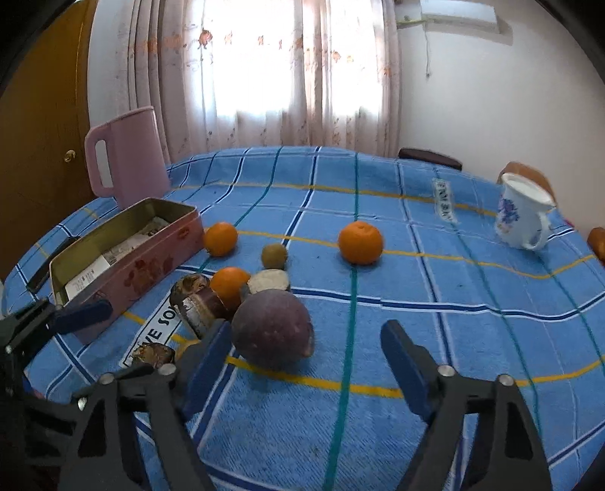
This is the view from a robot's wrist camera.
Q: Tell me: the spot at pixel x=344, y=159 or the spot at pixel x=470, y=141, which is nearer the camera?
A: Measured from the camera, the closer of the spot at pixel x=344, y=159 and the spot at pixel x=470, y=141 is the spot at pixel x=344, y=159.
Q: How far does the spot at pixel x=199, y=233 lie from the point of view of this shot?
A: The depth of the spot at pixel x=199, y=233 is 25.0 centimeters.
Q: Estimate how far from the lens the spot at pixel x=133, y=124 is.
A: Along the camera's viewing axis, the spot at pixel x=133, y=124 is 31.1 centimeters out.
